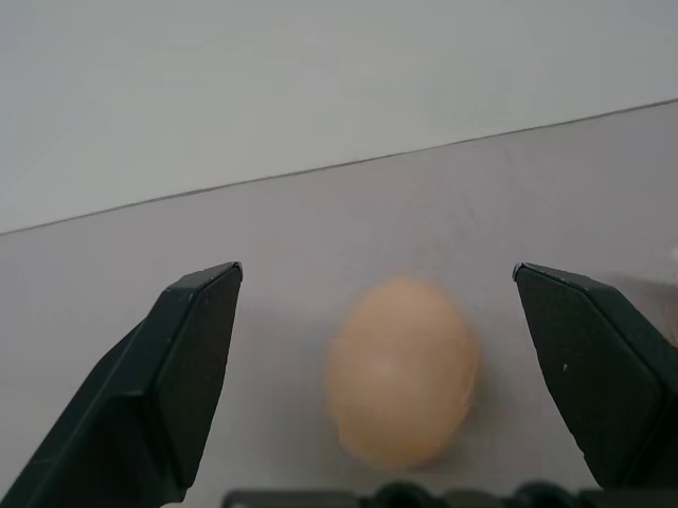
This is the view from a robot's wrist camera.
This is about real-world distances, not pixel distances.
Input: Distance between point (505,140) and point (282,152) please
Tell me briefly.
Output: The distance from point (505,140) to point (282,152) is 9.8 centimetres.
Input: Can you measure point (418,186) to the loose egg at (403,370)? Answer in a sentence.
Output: The actual distance between point (418,186) and the loose egg at (403,370) is close to 9.2 centimetres.
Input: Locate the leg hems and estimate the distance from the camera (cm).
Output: No leg hems in view, so I can't say.
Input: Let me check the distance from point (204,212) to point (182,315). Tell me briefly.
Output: The distance separating point (204,212) and point (182,315) is roughly 10.5 centimetres.
